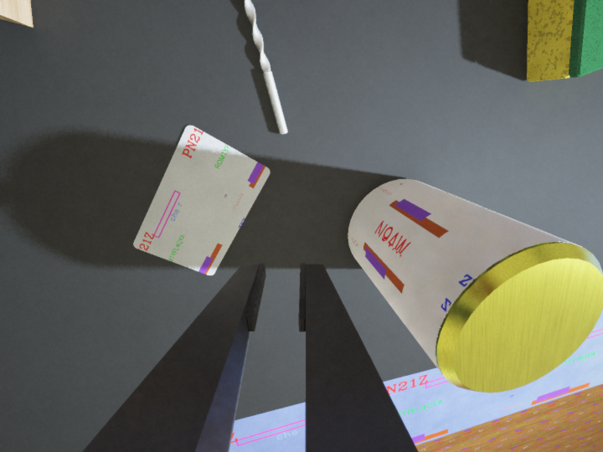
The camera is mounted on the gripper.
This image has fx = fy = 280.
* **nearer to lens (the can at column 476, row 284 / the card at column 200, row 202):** the can
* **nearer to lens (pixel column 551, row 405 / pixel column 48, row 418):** pixel column 48, row 418
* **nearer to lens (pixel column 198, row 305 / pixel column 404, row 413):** pixel column 198, row 305
